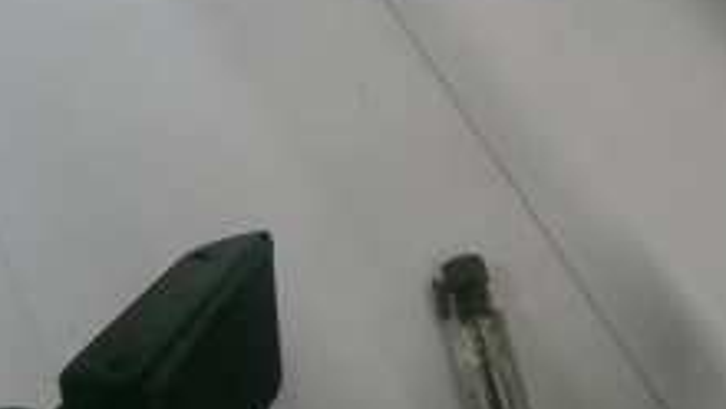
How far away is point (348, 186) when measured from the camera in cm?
14.4

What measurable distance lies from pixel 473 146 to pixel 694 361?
0.191ft

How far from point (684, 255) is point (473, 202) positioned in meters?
0.041

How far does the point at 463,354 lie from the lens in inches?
4.78

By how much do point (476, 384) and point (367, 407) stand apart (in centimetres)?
2.2

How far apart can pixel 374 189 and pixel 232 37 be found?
47 mm

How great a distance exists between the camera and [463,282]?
0.123 metres

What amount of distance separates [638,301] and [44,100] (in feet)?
0.419

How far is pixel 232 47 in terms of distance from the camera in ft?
0.521

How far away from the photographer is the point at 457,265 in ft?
0.411

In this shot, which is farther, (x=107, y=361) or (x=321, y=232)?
(x=321, y=232)

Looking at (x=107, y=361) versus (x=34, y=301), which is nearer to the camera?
(x=107, y=361)

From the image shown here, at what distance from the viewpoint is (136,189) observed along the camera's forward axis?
0.498 feet

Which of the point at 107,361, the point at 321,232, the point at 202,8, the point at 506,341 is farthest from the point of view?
the point at 202,8

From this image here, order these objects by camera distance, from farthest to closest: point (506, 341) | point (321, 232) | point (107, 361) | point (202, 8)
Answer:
point (202, 8)
point (321, 232)
point (506, 341)
point (107, 361)

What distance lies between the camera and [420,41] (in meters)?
0.151

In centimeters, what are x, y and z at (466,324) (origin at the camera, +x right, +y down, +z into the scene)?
(1.8, 2.1, 12.2)

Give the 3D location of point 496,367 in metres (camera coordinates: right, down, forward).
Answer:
(0.023, 0.028, 0.118)

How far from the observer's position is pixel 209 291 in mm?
83

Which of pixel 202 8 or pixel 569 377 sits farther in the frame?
pixel 202 8

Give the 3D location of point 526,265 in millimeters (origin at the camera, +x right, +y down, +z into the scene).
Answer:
(31, 12, 132)

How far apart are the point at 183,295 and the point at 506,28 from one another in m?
0.095

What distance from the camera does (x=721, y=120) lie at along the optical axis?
0.134m
